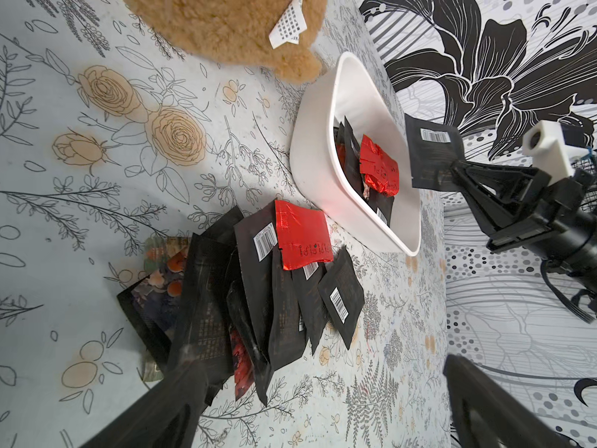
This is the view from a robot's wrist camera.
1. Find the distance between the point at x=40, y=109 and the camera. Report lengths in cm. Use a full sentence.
Measured from the camera, the point at x=40, y=109 is 13.6 cm away.
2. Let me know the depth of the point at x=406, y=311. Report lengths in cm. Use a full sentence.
The distance between the lens and the point at x=406, y=311 is 45.4 cm.
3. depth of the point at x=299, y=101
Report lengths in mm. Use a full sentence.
The distance between the lens and the point at x=299, y=101 is 297 mm.
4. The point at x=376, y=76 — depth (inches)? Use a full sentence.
The range from the camera to the point at x=376, y=76 is 20.0 in.
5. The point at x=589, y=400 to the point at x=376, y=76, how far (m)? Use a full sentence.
distance from the point at x=589, y=400 to the point at x=376, y=76 is roughly 0.798 m
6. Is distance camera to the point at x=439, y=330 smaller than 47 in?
Yes.
